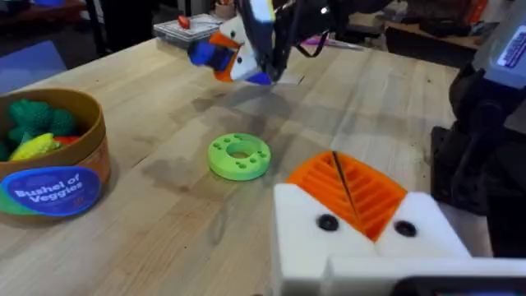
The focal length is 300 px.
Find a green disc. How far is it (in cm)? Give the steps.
Position in the image: (238, 151)
Edges: (208, 157), (270, 157)
Span in pixels = 270 - 208 = 62 px
Real span ≈ 8.6 cm
Depth = focal length · real span / span in pixels = 300 · 8.6 / 62 = 41.6 cm
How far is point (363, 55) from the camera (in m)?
0.84
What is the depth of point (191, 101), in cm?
55.8
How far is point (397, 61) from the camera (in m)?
0.83
